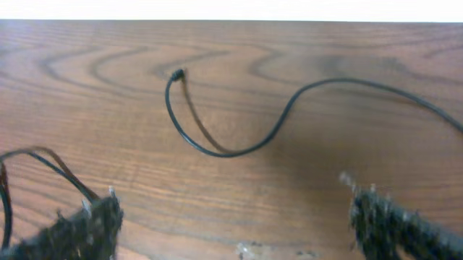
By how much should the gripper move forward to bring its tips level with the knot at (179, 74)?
Approximately 24.9 centimetres.
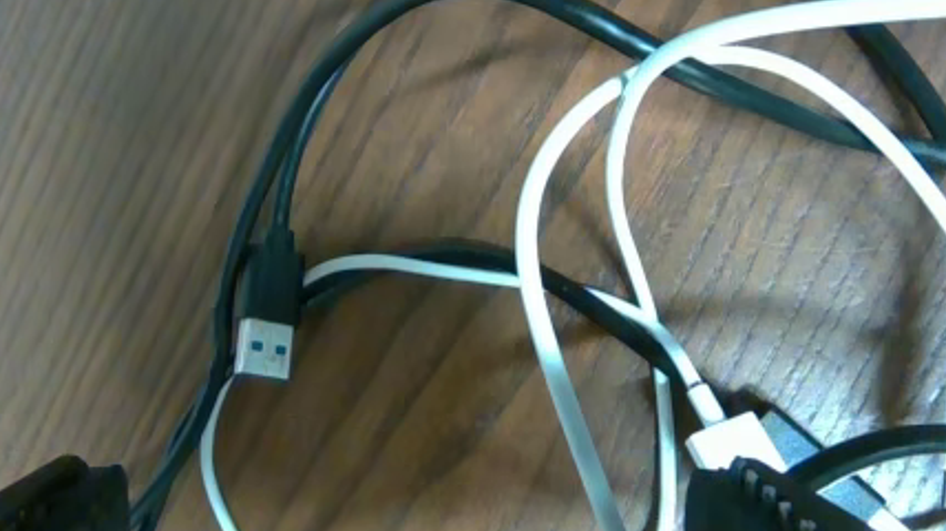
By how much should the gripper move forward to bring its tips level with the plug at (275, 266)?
Approximately 7.5 centimetres.
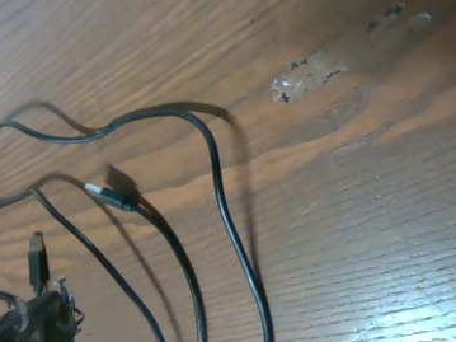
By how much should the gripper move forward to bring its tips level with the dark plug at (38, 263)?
Approximately 19.3 centimetres.
